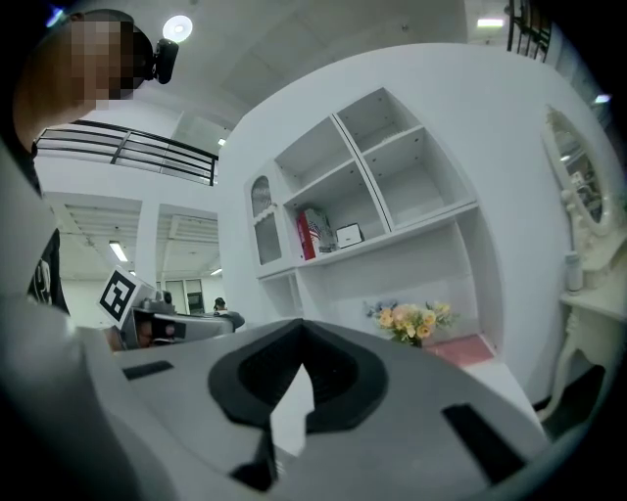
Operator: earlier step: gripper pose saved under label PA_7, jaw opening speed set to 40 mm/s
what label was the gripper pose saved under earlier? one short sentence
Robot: the gripper pose was saved under the label PA_7.
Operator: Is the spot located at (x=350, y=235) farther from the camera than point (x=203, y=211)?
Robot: no
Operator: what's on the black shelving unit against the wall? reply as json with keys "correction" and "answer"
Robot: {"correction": "the shelving unit is white, not black", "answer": "a red and white upright item and a small white item with a dark edge"}
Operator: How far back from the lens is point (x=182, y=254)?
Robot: about 328.9 cm
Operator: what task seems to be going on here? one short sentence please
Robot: someone seems to be using a hand-held gripper near a white desk with shelves, though the exact task isn't clear.
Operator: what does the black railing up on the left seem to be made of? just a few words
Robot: painted metal, by the look of it
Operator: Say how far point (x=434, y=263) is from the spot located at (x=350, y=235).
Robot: about 41.4 cm
